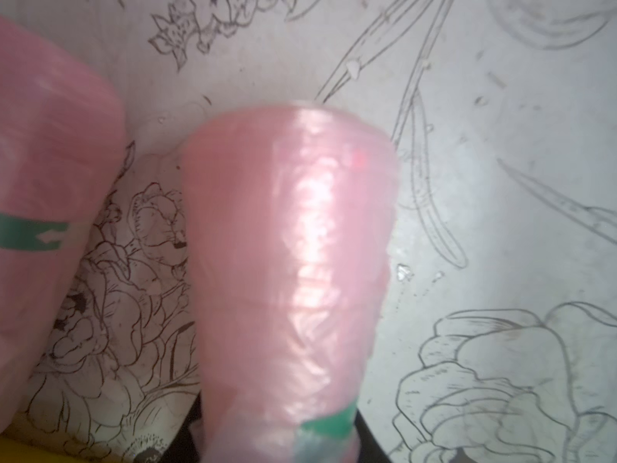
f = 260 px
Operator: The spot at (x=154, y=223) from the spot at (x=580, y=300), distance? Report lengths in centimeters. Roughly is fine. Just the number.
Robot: 17
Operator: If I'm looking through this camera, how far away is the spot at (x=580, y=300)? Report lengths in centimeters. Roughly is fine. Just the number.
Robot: 12
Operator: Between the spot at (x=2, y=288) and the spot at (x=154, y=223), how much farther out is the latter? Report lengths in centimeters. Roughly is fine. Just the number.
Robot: 3
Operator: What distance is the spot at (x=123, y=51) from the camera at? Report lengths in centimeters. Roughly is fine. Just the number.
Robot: 9
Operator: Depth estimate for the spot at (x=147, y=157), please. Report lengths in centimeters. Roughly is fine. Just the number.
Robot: 9
